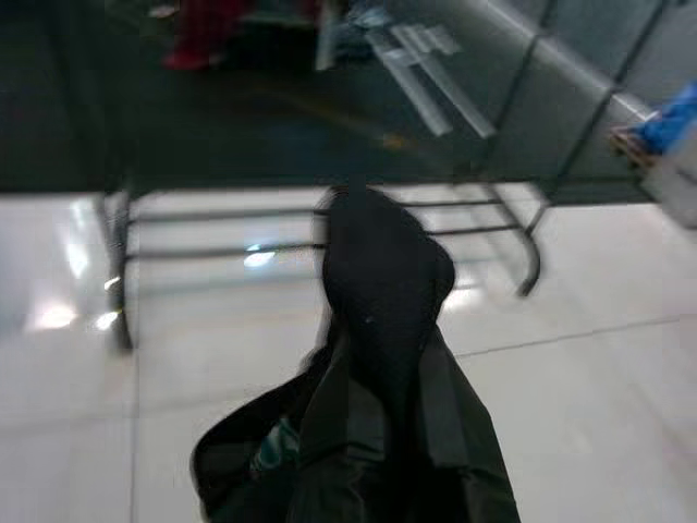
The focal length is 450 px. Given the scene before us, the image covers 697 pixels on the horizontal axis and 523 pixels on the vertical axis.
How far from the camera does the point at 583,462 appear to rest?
861 mm

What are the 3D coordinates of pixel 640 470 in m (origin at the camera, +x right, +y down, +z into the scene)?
(0.569, 0.413, 0.872)

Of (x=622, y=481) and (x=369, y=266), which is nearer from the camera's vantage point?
(x=369, y=266)

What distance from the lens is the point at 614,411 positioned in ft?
3.107

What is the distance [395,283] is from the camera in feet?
0.258

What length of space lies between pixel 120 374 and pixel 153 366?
0.055 meters

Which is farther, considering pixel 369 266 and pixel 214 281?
pixel 214 281

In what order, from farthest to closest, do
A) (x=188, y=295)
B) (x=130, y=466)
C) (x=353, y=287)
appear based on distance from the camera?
1. (x=188, y=295)
2. (x=130, y=466)
3. (x=353, y=287)

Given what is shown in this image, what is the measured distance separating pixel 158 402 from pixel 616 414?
0.928m

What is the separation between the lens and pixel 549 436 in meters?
0.883

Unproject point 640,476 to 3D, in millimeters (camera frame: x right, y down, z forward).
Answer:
(564, 421, 864)

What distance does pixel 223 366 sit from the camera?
0.845m

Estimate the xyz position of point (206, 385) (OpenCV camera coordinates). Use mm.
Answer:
(-272, 229, 816)

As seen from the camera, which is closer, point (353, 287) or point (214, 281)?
point (353, 287)

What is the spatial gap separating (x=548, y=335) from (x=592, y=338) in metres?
0.118

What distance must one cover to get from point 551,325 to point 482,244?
11.02 inches

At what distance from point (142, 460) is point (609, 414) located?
0.918 metres

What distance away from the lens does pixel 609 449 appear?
0.887m

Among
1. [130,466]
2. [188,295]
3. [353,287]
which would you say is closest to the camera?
[353,287]

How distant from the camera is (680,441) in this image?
928mm

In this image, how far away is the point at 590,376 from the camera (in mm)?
996

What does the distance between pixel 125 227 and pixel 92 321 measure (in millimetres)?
194

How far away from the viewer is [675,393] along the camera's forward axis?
1.006 meters
